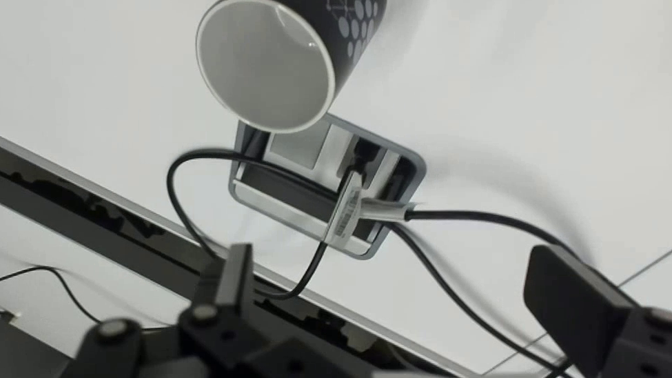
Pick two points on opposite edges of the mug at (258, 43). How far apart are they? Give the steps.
True size ≈ 10.2 cm
Opposite edges: (196, 43), (368, 43)
Apparent size = 368 − 196 = 172 px
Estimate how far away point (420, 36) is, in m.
0.326
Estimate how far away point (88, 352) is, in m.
0.098
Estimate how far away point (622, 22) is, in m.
0.274
